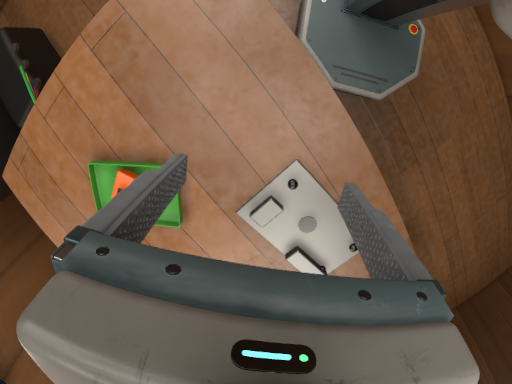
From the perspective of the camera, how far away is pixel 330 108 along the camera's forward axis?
57.4cm

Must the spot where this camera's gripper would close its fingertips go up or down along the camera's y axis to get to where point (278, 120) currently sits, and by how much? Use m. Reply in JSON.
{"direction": "up", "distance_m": 0.159}

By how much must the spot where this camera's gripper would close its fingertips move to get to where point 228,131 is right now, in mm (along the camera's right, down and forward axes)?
(-73, -137, 402)

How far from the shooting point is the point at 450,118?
1191 millimetres

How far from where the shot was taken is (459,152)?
127.2 cm

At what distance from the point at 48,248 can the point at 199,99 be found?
2003mm

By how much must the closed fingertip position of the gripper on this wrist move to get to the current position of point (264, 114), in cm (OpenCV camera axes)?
(1.2, -17.2, 38.1)

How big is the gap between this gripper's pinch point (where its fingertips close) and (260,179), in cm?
45.2

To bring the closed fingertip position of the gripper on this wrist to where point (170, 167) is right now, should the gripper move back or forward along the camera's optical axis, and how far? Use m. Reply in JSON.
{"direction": "back", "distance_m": 0.037}

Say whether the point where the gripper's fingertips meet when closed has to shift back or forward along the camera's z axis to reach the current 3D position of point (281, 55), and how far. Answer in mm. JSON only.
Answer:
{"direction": "forward", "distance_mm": 320}

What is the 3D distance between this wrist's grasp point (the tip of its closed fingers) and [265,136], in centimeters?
42.3

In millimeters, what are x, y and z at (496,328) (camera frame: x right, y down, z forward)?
(2185, 1240, 1400)

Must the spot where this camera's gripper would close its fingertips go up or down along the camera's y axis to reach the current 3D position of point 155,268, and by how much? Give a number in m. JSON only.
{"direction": "down", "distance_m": 0.030}

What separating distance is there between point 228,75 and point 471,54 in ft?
4.955

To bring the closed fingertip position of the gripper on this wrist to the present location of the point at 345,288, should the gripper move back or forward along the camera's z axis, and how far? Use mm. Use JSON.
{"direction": "back", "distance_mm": 134}

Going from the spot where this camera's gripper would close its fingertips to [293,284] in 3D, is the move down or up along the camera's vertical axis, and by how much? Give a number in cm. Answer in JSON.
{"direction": "down", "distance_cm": 3.6}

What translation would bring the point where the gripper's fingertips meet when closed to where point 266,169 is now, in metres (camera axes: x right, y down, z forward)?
(0.019, -0.048, 0.439)

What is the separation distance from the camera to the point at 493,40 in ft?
2.941

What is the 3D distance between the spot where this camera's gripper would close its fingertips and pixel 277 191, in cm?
45.8

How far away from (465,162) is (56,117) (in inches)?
81.65
